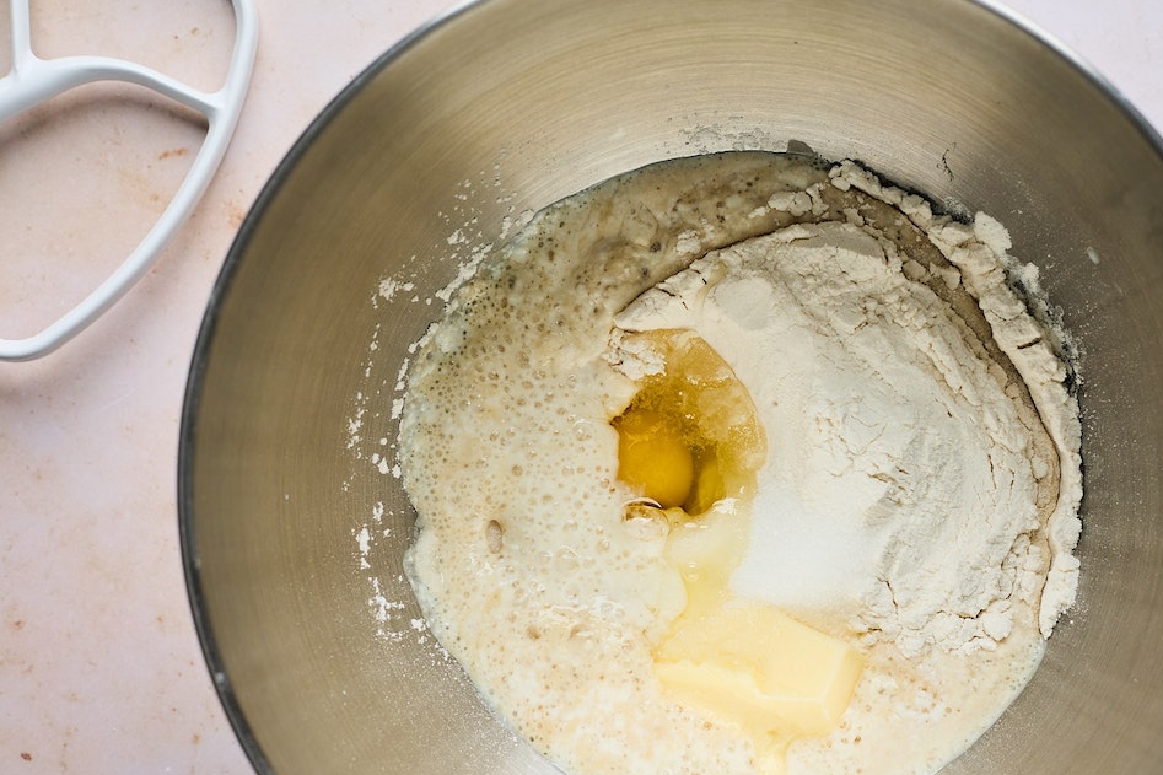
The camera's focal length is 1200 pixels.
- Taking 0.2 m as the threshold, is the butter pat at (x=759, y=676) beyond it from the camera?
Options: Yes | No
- Yes
